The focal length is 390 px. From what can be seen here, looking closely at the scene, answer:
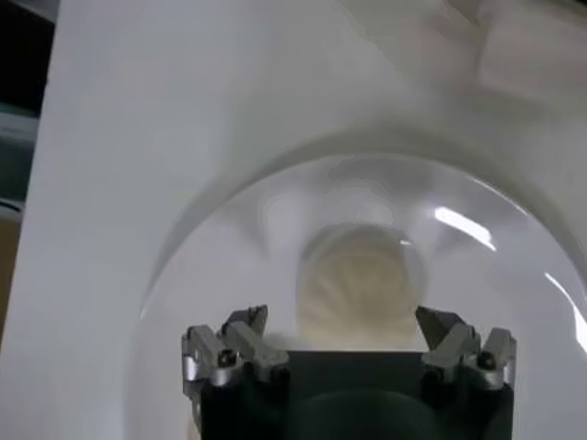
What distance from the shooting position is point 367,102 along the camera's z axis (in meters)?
0.269

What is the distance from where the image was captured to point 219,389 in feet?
0.477

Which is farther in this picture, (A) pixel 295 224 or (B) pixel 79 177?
(B) pixel 79 177

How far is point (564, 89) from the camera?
0.133 m

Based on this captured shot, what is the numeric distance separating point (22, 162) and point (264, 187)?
2.538ft

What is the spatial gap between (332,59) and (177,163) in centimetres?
12.9

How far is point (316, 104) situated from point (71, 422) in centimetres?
27.6

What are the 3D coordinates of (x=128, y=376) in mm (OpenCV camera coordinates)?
(-104, 99, 254)

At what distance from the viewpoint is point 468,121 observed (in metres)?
0.266

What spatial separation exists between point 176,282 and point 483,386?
184mm

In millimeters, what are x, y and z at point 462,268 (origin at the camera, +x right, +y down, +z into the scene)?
(116, 33, 259)

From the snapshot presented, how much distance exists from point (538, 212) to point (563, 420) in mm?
147

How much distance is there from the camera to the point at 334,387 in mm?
145

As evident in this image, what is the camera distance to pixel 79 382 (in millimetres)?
279

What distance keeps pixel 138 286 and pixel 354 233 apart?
152 mm

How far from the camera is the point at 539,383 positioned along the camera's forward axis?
0.260m

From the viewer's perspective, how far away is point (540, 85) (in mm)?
135

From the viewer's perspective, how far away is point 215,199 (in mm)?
275

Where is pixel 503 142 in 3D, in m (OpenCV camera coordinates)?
(0.149, -0.054, 0.264)
